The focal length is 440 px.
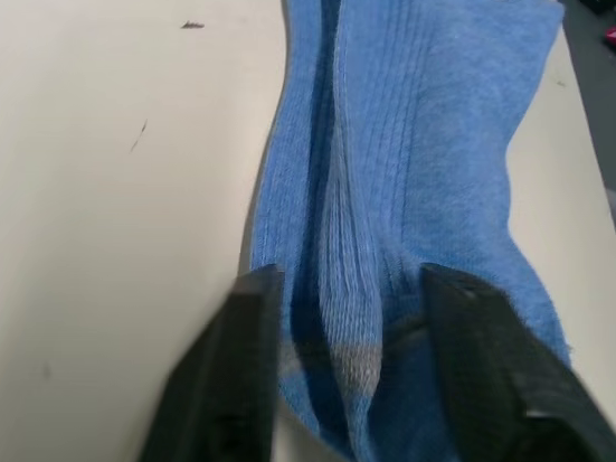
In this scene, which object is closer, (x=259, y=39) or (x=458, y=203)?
(x=458, y=203)

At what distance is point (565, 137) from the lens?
18.1cm

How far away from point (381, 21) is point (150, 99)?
7.8cm

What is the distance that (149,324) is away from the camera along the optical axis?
10.4 centimetres

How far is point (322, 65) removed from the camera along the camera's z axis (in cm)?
14.2

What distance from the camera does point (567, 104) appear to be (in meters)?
0.19

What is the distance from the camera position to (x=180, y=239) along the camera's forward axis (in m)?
0.12

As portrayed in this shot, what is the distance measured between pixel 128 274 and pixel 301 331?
4.6 cm

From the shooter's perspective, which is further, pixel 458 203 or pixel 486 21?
pixel 486 21

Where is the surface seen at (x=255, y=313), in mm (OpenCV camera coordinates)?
(-9, 14, 73)

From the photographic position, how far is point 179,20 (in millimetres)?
152

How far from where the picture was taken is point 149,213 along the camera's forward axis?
0.12m

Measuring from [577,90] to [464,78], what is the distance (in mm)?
94

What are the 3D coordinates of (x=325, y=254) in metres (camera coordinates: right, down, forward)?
(0.004, 0.005, 0.098)

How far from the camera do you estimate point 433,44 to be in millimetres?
145

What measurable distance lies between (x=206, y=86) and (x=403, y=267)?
86mm

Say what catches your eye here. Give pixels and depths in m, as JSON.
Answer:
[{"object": "ribbed blue fabric", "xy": [401, 167], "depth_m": 0.122}]
